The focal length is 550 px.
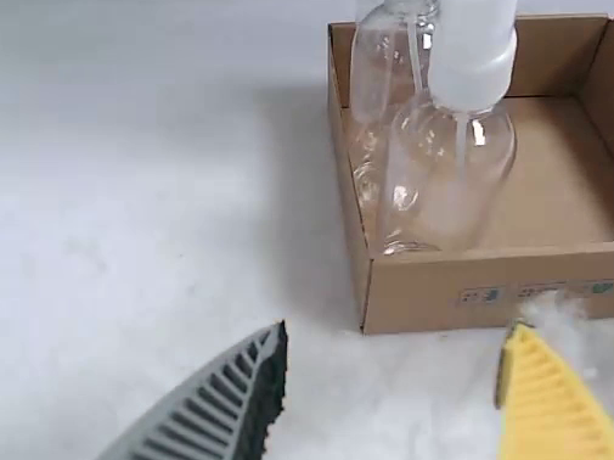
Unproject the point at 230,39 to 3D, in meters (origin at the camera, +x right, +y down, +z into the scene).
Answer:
(-0.058, -0.145, 0.421)

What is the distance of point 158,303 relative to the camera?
28.6cm

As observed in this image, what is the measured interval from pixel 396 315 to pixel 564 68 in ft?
0.731

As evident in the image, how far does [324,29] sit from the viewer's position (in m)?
0.426

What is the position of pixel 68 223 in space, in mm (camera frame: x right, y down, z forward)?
(-136, -4, 322)

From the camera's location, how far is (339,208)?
1.046 feet

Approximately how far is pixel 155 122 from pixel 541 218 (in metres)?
0.253

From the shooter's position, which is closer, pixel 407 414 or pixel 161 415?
pixel 161 415

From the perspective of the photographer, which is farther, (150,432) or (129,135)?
(129,135)

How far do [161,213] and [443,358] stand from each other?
6.96 inches

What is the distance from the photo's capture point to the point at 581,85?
37.0cm

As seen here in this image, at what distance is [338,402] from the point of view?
0.249 meters

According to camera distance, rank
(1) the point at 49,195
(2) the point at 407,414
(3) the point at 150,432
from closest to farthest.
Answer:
(3) the point at 150,432 < (2) the point at 407,414 < (1) the point at 49,195

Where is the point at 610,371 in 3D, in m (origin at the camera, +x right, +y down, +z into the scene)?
(0.144, 0.067, 0.256)

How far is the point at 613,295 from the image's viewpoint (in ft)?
0.839

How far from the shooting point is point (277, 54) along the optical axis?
40.9cm

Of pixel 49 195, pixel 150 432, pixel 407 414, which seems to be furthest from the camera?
pixel 49 195

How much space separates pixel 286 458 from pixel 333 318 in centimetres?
6.9

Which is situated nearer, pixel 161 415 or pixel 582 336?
pixel 161 415

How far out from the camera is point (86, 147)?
1.175ft

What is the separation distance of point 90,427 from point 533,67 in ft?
1.096

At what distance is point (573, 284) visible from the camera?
0.247 metres

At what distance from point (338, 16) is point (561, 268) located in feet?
0.942
